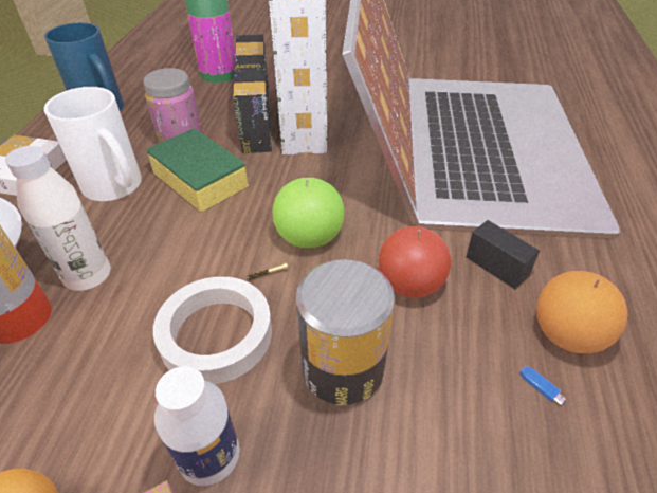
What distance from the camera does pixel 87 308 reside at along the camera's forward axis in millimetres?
507

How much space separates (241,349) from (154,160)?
30.6 cm

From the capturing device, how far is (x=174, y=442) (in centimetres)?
33.4

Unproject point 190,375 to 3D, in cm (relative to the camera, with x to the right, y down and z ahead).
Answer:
(-9.0, 8.4, 33.4)

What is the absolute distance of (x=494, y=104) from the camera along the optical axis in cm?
75.8

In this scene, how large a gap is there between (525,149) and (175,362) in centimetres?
52.1

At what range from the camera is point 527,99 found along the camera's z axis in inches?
30.25

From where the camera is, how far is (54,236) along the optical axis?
469 mm

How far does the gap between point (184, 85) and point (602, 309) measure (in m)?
0.533

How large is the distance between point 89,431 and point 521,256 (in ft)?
1.375

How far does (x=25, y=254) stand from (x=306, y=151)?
354mm

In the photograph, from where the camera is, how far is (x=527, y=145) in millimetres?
681

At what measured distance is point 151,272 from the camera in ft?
1.770

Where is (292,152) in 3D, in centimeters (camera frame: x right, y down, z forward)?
(-4.8, -12.8, 68.6)

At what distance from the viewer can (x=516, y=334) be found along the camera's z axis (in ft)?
1.566

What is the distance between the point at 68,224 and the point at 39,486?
22.3 centimetres

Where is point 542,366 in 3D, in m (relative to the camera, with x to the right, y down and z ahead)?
(0.197, 0.110, 0.453)

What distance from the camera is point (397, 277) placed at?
47.5 centimetres
